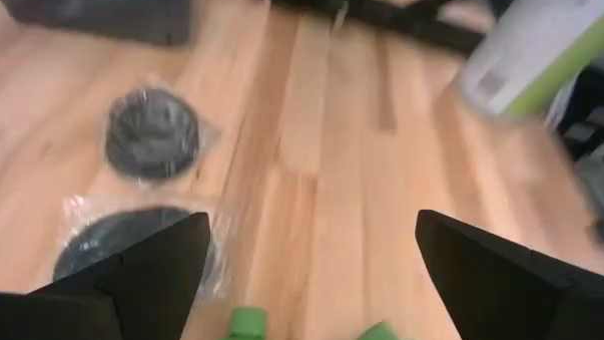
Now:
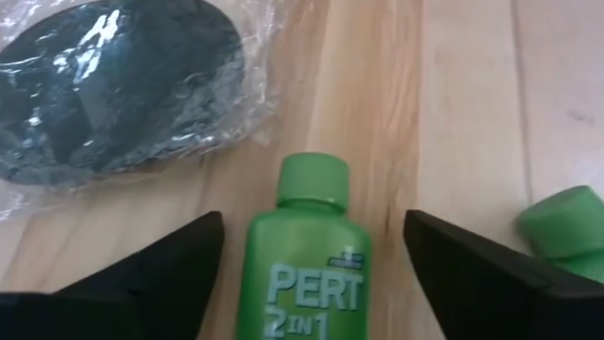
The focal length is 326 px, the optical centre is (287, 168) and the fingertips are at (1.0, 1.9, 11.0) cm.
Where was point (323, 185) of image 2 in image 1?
[252, 325]
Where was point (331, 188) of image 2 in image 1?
[256, 327]
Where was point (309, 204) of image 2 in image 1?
[245, 335]
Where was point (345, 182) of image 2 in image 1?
[263, 322]
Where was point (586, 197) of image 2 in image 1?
[378, 330]
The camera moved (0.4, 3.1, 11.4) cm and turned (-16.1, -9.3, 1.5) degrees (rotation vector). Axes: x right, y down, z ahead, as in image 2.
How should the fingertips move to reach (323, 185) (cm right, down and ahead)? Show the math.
In image 1: (252, 325)
Lens distortion: small
Without the rotation = (252, 325) rotated by (16.1, 9.3, -1.5) degrees = (309, 223)
Disparity in y = 223 − 185 = 38 px
Pixels from centre = 223 − 168 = 55 px
Depth = (focal length × move down − pixels from centre × move ahead) ÷ disparity = (326 × 3.1 − 55 × 11.4) ÷ 38 = (1010.6 − 627) ÷ 38 = 383.6 ÷ 38 = 10.1 cm
Right of the camera = (x − centre x) × depth ÷ focal length = (323 − 287) × 10.1 ÷ 326 = 1.1 cm
Down from the camera = (y − centre y) × depth ÷ focal length = (185 − 168) × 10.1 ÷ 326 = 0.5 cm
Offset = (right, down, depth) − fingertips = (1.1, 0.5, 10.1) − (1.0, 1.9, 11.0) = (0.1, -1.4, -0.9) cm
Would the fingertips close on that exact spot? maybe
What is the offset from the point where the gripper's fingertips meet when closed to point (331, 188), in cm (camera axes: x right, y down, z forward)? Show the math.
In image 1: (256, 327)
Lens distortion: small, but the shift is too small to rely on once the turn is undone
Depth ≈ 9.4 cm
Right of the camera = (x − centre x) × depth ÷ focal length = (331 − 287) × 9.4 ÷ 326 = 1.3 cm
Down from the camera = (y − centre y) × depth ÷ focal length = (188 − 168) × 9.4 ÷ 326 = 0.6 cm
Offset = (right, down, depth) − fingertips = (1.3, 0.6, 9.4) − (1.0, 1.9, 11.0) = (0.3, -1.3, -1.6) cm
Would the fingertips close on that exact spot? maybe
